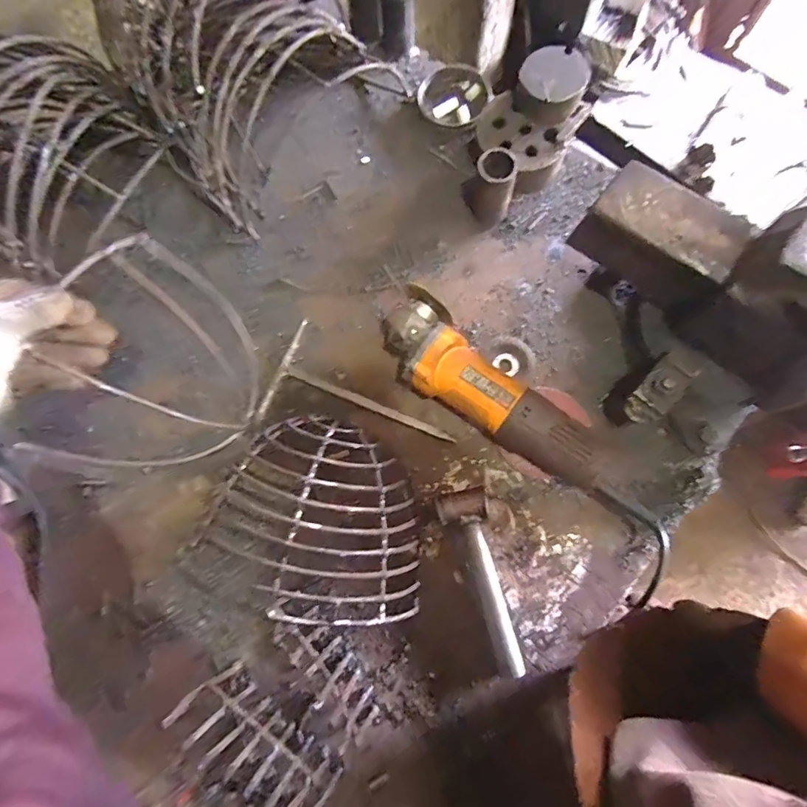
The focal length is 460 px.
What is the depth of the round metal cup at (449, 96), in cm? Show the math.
Opposite edges: (416, 96), (491, 96)
Physical size ~ 9.8 cm
Size in pixels = 491 - 416 = 75 px
Depth = focal length * physical size / size in pixels = 460 * 9.8 / 75 = 60.1 cm
